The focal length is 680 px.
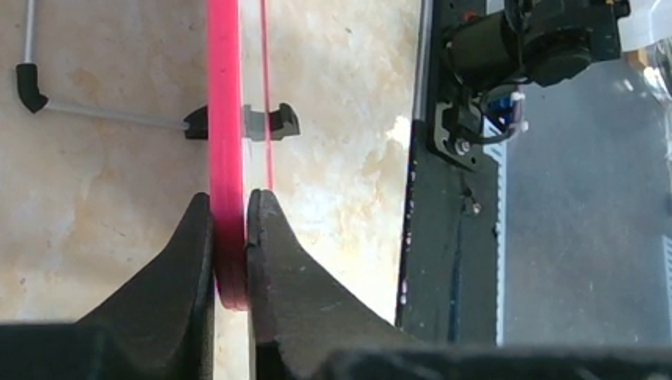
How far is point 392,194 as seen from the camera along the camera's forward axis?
541mm

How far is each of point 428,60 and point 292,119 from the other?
23.2 cm

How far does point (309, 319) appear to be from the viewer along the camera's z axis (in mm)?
82

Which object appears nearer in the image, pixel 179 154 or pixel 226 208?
pixel 226 208

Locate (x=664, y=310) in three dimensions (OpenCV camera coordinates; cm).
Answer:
(38.0, 13.8, 87.3)

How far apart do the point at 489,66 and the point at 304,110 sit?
0.190m

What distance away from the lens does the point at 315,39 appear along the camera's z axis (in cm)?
50.5

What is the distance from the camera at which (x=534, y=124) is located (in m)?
0.727

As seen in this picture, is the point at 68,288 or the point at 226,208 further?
the point at 68,288

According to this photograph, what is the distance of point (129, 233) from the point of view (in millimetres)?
365

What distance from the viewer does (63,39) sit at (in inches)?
13.82

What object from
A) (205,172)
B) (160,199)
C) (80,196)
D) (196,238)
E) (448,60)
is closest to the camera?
(196,238)

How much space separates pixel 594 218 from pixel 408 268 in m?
0.333

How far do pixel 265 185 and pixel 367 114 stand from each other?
128 millimetres

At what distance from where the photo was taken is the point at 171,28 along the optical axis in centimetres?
40.7

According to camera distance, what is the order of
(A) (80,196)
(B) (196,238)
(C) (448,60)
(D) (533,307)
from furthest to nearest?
(D) (533,307) > (C) (448,60) > (A) (80,196) > (B) (196,238)

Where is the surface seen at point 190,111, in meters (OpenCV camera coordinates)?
(-0.088, -0.047, 0.399)

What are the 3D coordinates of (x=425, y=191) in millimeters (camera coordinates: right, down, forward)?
(70, 0, 569)

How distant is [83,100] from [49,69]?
0.025m

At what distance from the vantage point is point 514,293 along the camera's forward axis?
63.7 cm

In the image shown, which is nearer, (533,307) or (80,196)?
(80,196)

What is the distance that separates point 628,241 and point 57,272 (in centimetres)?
68.7

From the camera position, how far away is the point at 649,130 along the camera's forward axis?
950 millimetres
